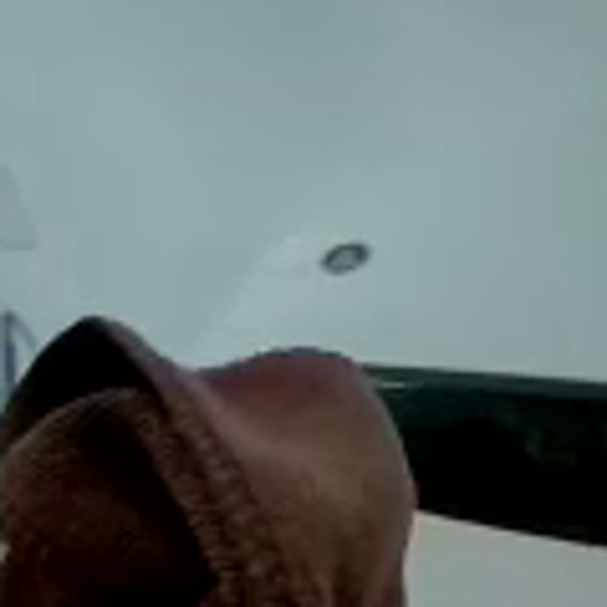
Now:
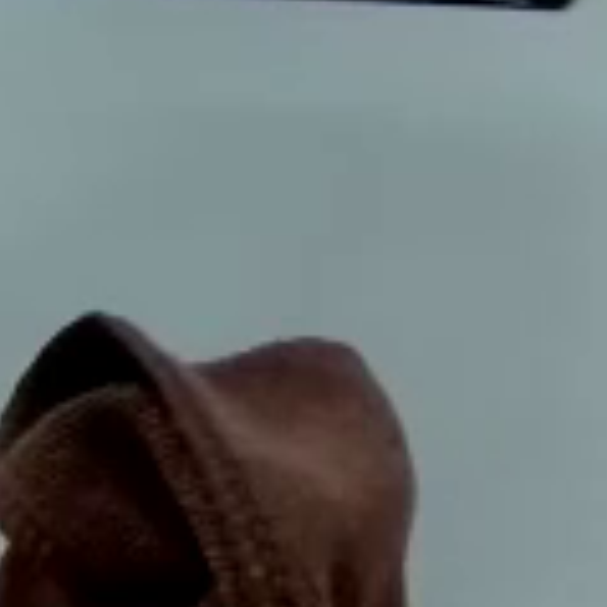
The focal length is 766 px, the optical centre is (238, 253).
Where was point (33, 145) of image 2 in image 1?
out of view
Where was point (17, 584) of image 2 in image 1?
on the gripper
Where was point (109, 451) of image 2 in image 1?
on the gripper
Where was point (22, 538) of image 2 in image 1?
on the gripper
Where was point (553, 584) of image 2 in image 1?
out of view
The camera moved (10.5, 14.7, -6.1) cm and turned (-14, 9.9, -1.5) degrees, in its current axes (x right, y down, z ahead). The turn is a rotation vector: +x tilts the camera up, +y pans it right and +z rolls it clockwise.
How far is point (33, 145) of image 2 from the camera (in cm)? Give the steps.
In image 1: out of view, so can't triangulate
Estimated depth: about 27.9 cm
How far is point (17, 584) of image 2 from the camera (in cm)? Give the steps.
In image 1: it moves with the camera, so can't triangulate
Estimated depth: about 11.2 cm
